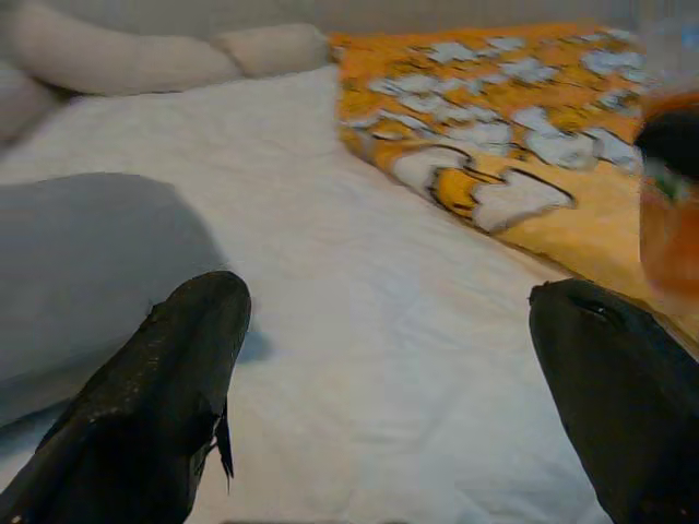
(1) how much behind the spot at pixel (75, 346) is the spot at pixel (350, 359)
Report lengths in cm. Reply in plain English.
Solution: 8.7 cm more distance.
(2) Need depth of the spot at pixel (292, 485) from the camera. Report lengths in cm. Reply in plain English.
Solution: About 31.6 cm from the camera.
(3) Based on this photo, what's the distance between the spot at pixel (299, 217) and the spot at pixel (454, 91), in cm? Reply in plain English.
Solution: ~49.0 cm
